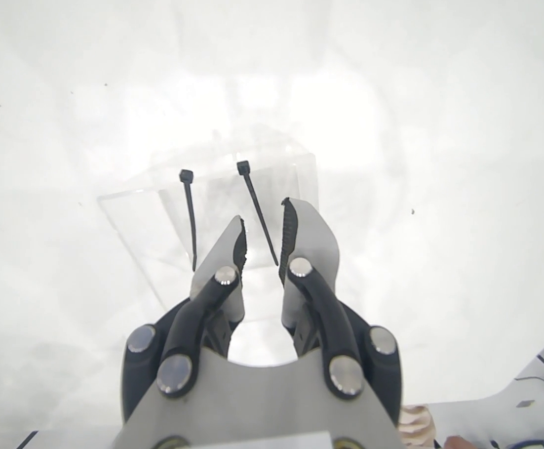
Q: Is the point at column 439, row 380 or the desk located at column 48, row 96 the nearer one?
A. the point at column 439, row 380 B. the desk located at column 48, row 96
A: B
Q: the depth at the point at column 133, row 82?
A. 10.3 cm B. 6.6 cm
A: A
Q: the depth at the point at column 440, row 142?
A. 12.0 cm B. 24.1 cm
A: A
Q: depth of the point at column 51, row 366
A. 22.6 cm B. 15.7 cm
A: A
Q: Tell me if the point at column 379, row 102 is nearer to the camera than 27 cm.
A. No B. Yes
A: B
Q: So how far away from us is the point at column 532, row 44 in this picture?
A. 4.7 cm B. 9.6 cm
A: B
